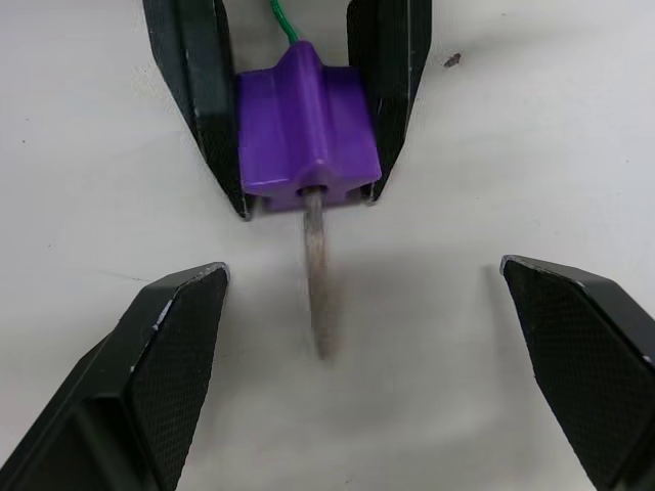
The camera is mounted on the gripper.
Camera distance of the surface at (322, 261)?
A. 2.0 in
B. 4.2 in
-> B. 4.2 in
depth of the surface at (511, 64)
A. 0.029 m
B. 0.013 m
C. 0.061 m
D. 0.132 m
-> D. 0.132 m
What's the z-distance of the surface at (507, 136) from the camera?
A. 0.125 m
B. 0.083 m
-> A. 0.125 m
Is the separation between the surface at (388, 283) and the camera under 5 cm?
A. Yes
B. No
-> B. No
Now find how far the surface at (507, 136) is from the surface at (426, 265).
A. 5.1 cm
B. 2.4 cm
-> A. 5.1 cm
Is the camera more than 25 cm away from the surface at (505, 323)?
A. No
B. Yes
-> A. No
